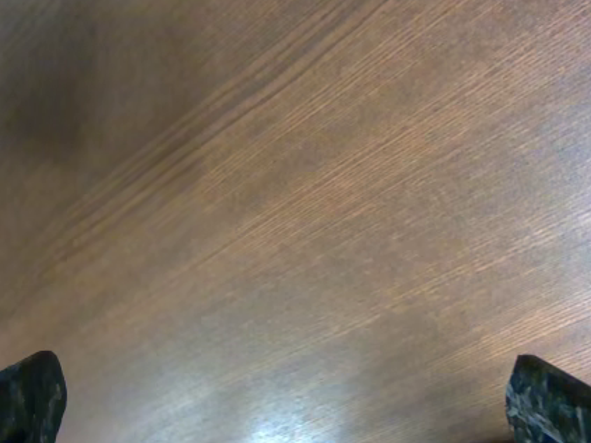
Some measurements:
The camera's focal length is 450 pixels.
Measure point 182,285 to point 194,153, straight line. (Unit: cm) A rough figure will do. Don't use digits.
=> twelve centimetres
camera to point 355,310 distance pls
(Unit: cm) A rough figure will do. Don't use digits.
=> thirty-five centimetres
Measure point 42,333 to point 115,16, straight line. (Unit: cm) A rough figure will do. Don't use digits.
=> thirty-two centimetres
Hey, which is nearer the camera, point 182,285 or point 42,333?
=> point 182,285
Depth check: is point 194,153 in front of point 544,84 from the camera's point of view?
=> no
